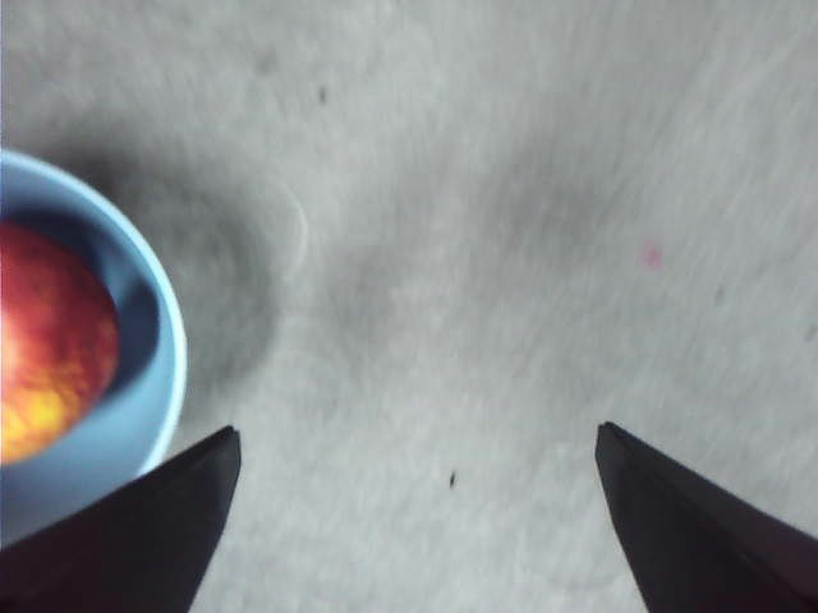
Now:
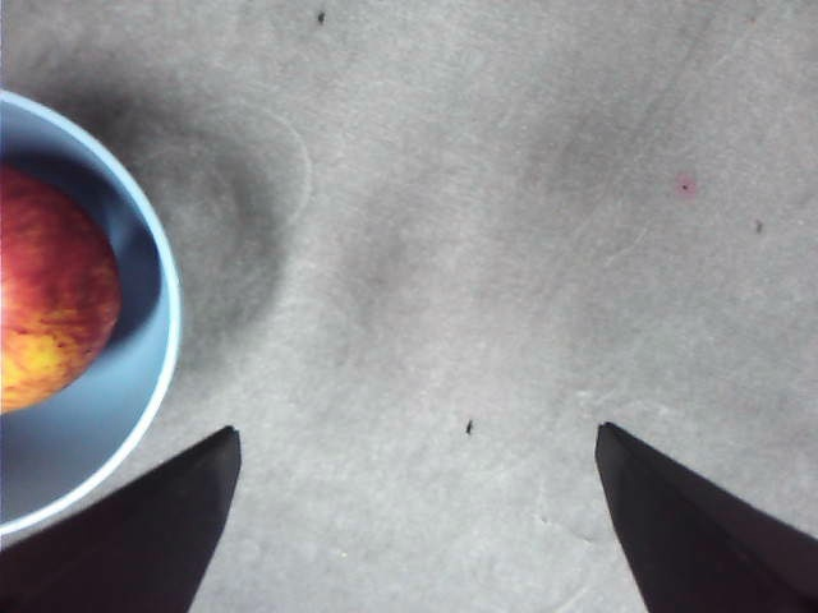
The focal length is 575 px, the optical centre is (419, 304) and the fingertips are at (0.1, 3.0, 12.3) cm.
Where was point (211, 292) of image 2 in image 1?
[205, 346]
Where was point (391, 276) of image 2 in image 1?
[381, 333]
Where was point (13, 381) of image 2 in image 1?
[15, 434]
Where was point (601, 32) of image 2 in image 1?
[577, 119]
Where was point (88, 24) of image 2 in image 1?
[99, 90]
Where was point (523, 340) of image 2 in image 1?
[504, 396]
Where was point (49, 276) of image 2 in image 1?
[58, 333]
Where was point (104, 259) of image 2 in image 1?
[106, 313]
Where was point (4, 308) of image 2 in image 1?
[10, 364]
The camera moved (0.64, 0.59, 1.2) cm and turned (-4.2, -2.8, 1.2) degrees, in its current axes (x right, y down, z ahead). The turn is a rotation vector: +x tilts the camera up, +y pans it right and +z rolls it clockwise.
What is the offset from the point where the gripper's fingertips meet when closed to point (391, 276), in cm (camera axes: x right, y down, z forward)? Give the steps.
Same point in image 1: (381, 333)
Lens distortion: small
Corrected for the turn = (381, 333) rotated by (4.2, 2.8, -1.2) degrees = (409, 291)
Shift in x = 409 - 391 = 18 px
Pixels from centre = 409 - 419 = -10 px
Depth = (focal length · move right - pixels from centre · move ahead) / shift = (575 · 0.64 - (-10) · 1.2) / 18 = (368 - (-12)) / 18 = 380 / 18 = 21.1 cm
Right of the camera = (x - centre x) · depth / focal length = (391 - 419) · 21.1 / 575 = -1.0 cm
Down from the camera = (y - centre y) · depth / focal length = (276 - 304) · 21.1 / 575 = -1.0 cm
From the fingertips = (right, down, depth) - fingertips = (-1.0, -1.0, 21.1) - (0.1, 3.0, 12.3) = (-1.1, -4.0, 8.8) cm
Between the fingers? no
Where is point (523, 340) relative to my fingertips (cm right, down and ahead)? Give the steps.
Same point in image 1: (504, 396)
Lens distortion: small
Corrected for the turn = (504, 396) rotated by (4.2, 2.8, -1.2) degrees = (534, 352)
Shift in y = 352 - 340 = 12 px
Pixels from centre = 352 - 304 = 48 px
Depth = (focal length · move down - pixels from centre · move ahead) / shift = (575 · 0.59 - 48 · 1.2) / 12 = (339.25 - 57.6) / 12 = 281.65 / 12 = 23.5 cm
Right of the camera = (x - centre x) · depth / focal length = (523 - 419) · 23.5 / 575 = 4.3 cm
Down from the camera = (y - centre y) · depth / focal length = (340 - 304) · 23.5 / 575 = 1.5 cm
From the fingertips = (right, down, depth) - fingertips = (4.3, 1.5, 23.5) - (0.1, 3.0, 12.3) = (4.2, -1.5, 11.2) cm
Between the fingers? no
